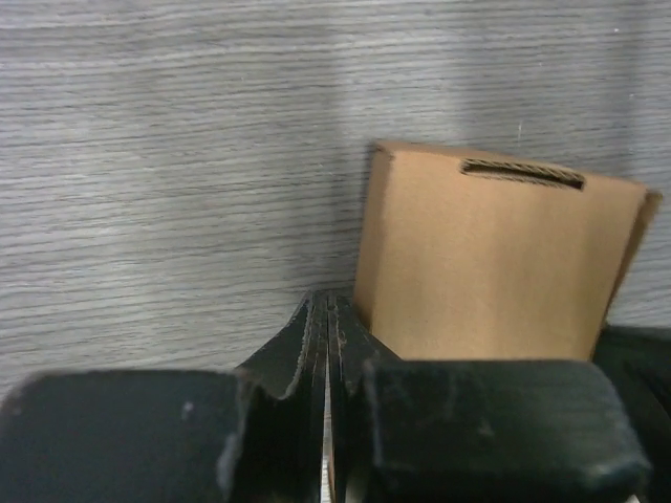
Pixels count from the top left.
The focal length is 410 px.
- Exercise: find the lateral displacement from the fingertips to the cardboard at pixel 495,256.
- Right by 0.051 m
